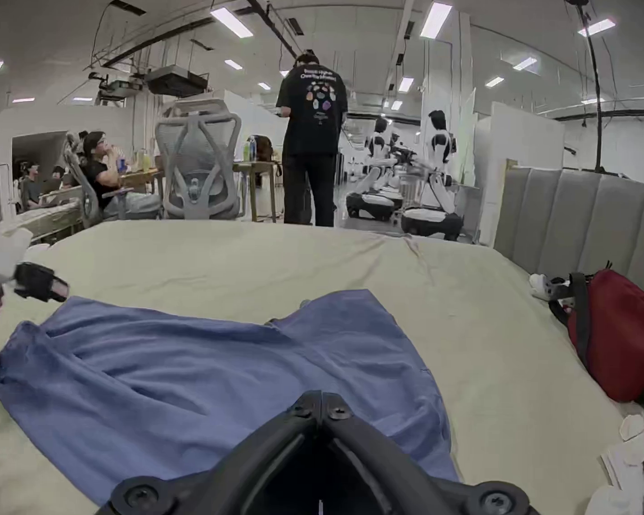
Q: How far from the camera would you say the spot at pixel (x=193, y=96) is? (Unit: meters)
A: Somewhere near 5.680 m.
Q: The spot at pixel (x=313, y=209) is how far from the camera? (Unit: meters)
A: About 1.903 m from the camera.
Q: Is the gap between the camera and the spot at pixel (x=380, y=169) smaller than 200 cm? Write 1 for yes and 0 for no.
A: 0
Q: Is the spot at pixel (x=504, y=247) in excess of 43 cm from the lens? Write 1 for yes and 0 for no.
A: 1
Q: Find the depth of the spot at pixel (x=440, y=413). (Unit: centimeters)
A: 21.0 cm.
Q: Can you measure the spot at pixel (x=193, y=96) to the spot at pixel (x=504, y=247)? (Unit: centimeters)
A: Somewhere around 784.7 cm.
